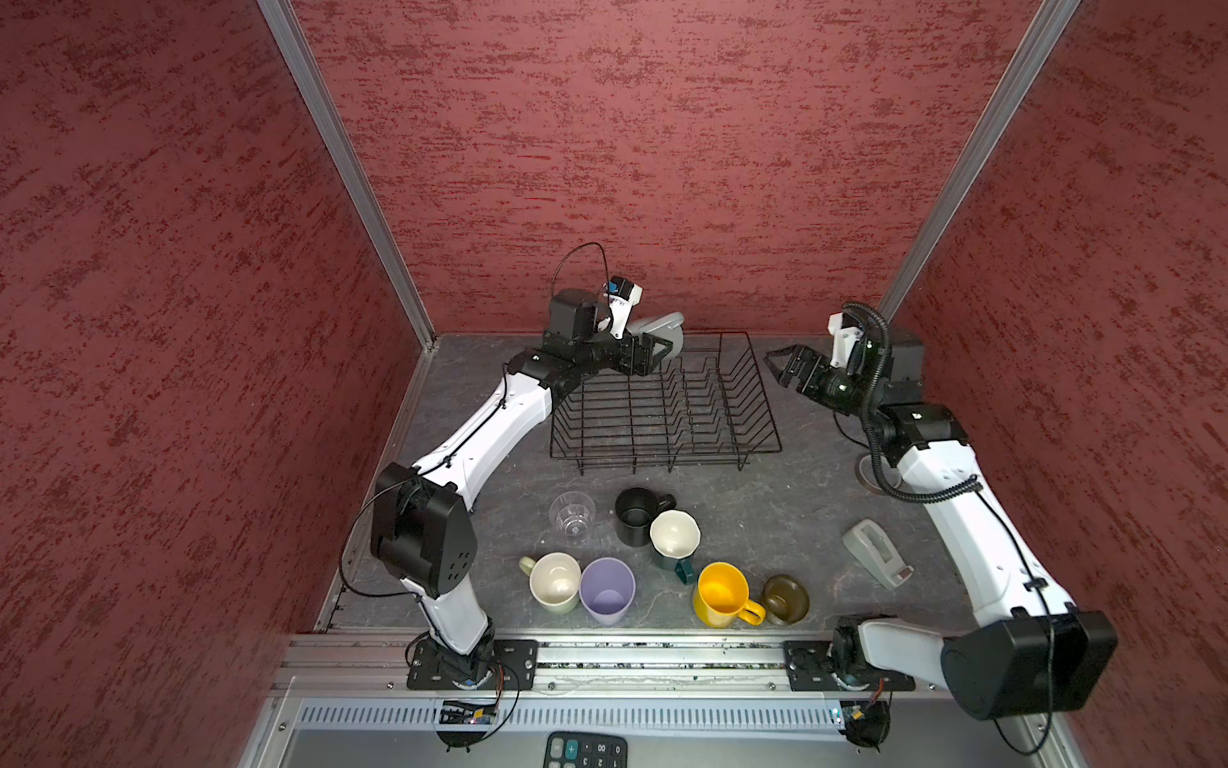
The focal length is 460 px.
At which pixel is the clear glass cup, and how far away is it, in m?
(572, 515), 0.915 m
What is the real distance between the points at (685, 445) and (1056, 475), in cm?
60.0
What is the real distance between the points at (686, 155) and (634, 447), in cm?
59.8
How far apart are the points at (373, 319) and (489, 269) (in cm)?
27.9
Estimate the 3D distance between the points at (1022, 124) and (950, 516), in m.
0.77
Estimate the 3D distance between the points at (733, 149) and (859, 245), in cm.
39.7
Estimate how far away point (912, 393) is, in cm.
57.6
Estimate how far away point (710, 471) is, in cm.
99.3
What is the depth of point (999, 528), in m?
0.45
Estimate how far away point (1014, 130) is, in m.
0.83
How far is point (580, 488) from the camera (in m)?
0.96
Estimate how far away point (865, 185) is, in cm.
95.5
